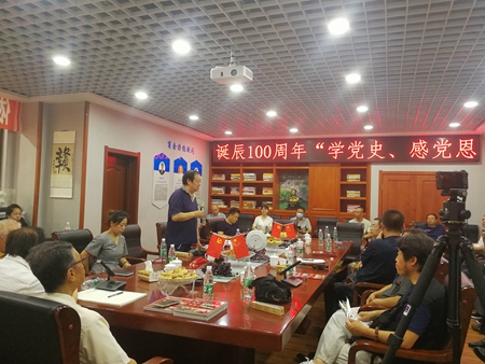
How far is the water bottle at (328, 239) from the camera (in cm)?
480.0
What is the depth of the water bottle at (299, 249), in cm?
409.0
